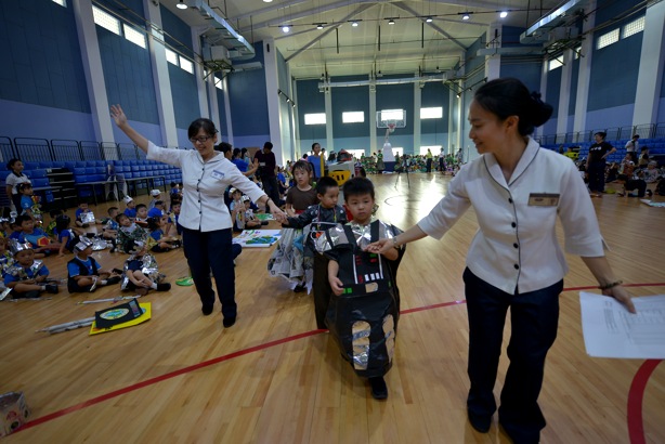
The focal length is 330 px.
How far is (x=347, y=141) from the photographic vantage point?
26.8 meters

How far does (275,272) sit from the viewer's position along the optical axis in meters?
3.41

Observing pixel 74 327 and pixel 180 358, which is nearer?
pixel 180 358

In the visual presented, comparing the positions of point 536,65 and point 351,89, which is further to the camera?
point 351,89

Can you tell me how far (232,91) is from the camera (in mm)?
19562

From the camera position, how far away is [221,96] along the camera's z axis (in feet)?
63.5

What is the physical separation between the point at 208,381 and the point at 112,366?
794mm

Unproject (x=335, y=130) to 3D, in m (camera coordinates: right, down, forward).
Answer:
(0.22, -7.41, 26.58)

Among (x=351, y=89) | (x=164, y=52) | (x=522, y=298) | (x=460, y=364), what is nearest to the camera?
(x=522, y=298)

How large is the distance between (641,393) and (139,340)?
11.1 feet

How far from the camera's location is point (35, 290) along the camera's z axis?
12.1 ft

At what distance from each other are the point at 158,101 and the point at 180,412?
14.5 metres

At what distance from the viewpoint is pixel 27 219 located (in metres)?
5.27

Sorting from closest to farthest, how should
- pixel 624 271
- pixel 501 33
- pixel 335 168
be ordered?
pixel 624 271 → pixel 335 168 → pixel 501 33

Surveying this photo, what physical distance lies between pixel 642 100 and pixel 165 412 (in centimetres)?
1783

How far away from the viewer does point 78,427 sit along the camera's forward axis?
1.76 metres

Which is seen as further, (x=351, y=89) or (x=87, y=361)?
(x=351, y=89)

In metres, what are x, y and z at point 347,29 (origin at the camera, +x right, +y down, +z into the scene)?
(0.82, -10.72, 18.31)

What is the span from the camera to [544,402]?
1783 millimetres

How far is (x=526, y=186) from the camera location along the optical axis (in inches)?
46.8

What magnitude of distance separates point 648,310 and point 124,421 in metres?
2.41

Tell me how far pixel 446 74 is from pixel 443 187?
14.6 m

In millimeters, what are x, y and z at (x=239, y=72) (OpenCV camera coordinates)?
(-5452, -8831, 19328)
